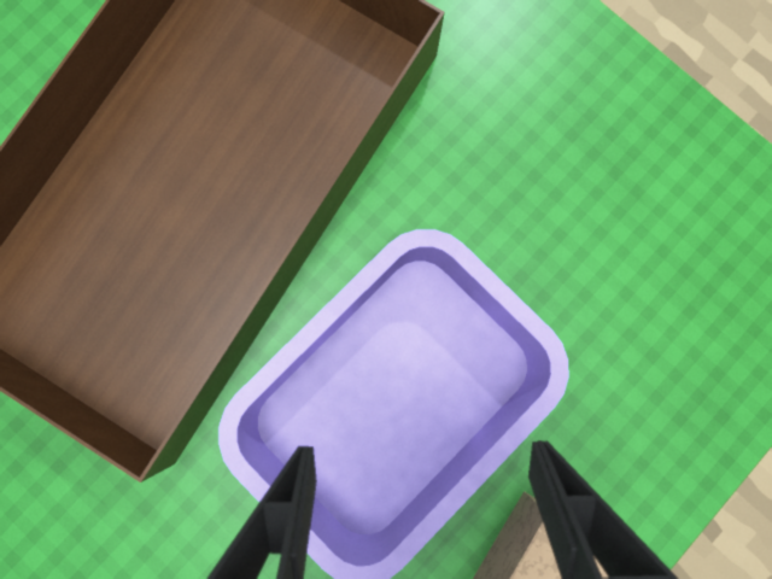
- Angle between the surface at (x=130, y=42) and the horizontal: 90°
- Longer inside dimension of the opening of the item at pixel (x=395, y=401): 14.0 centimetres
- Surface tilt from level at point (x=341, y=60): 0°
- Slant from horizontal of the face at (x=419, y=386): 0°
